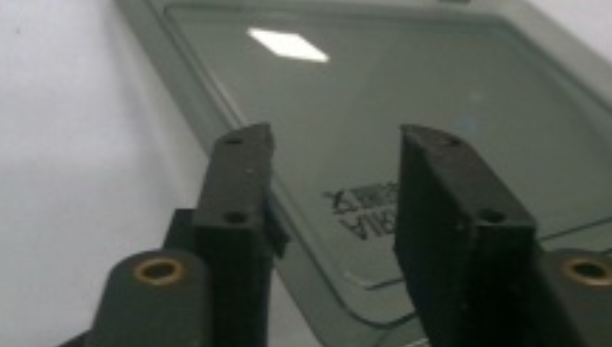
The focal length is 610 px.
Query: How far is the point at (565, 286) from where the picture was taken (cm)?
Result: 6.9 centimetres
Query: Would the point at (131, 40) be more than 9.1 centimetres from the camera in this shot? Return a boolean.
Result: True
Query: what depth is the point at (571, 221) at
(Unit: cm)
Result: 20.4 centimetres
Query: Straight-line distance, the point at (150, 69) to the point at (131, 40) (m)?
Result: 0.012 metres
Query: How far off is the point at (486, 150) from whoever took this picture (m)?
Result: 0.214 metres
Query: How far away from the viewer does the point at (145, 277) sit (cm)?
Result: 6.8 centimetres
